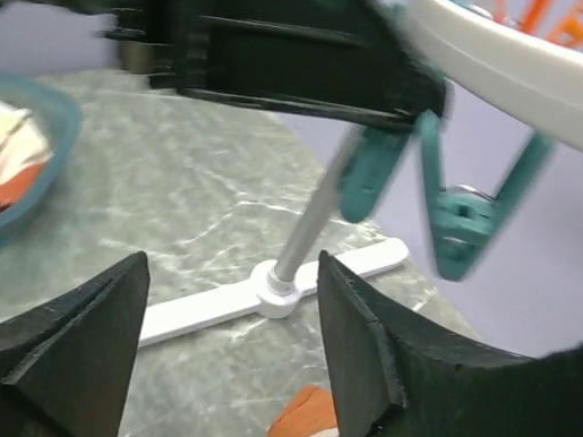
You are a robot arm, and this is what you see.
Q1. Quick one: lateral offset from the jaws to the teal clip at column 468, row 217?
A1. Just about 7.3 centimeters right.

